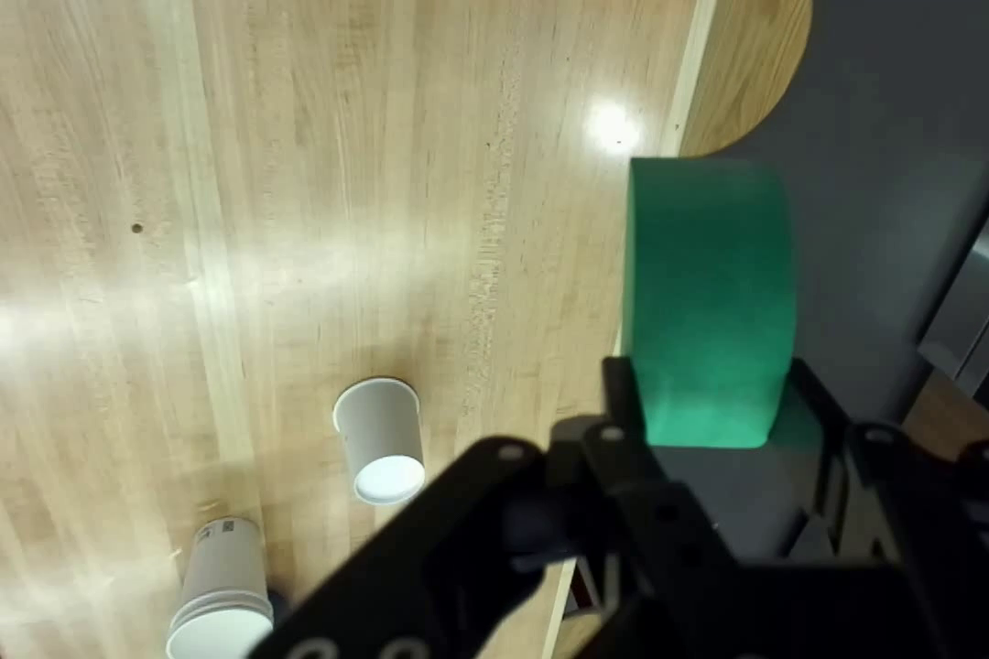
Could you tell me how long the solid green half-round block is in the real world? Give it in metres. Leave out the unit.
0.079
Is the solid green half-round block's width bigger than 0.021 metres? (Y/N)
Y
